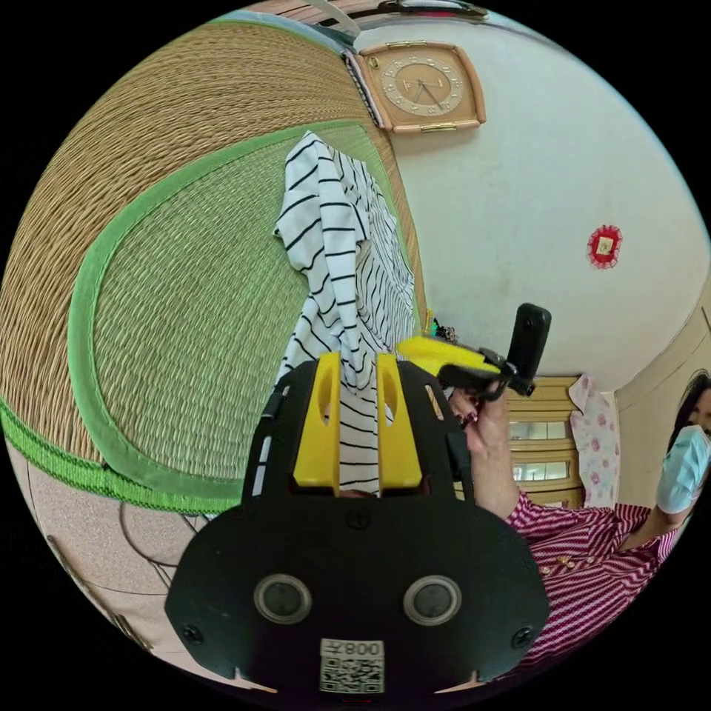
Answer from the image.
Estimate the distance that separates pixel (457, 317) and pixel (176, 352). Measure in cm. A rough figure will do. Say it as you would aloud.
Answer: one hundred thirty-seven centimetres
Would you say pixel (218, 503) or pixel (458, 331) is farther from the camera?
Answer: pixel (458, 331)
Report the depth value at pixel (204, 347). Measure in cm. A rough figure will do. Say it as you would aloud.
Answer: nine centimetres
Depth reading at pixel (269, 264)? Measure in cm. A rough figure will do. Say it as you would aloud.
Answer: fourteen centimetres
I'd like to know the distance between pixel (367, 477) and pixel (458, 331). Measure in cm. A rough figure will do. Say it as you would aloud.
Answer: one hundred thirty-two centimetres
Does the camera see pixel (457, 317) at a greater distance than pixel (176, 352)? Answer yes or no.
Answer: yes
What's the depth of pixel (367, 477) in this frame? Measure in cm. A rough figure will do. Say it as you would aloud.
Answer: twenty-six centimetres
